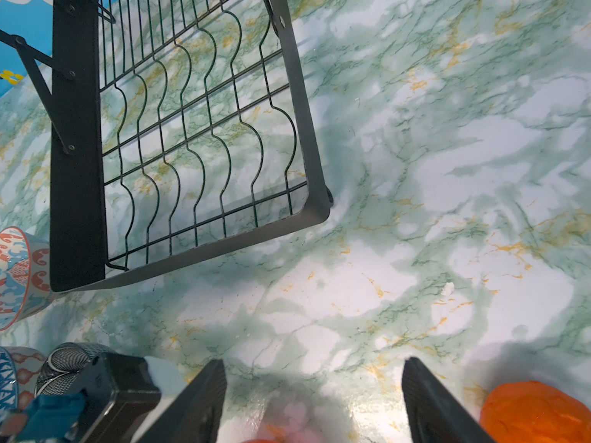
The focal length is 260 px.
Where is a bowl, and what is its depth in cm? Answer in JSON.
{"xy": [15, 276], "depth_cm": 36.7}
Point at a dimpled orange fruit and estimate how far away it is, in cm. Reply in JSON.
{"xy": [542, 425], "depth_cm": 12.6}
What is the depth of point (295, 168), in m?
0.247
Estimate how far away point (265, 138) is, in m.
0.261
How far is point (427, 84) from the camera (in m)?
0.215
